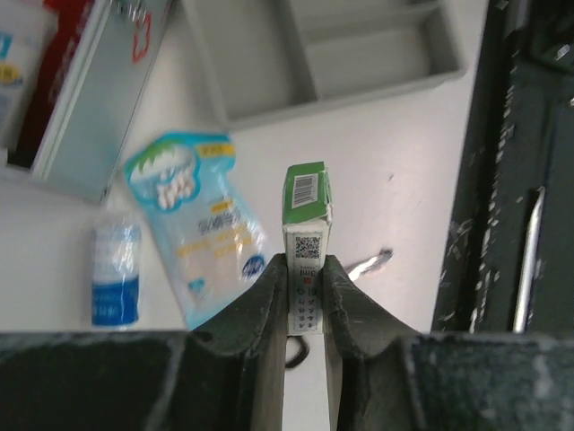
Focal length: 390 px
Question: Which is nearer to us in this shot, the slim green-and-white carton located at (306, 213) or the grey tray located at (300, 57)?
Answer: slim green-and-white carton

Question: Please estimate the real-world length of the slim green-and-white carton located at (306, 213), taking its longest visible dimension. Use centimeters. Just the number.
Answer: 6.4

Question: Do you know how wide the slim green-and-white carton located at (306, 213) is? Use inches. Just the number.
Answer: 0.5

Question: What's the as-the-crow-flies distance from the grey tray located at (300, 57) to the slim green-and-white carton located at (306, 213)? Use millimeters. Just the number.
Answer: 258

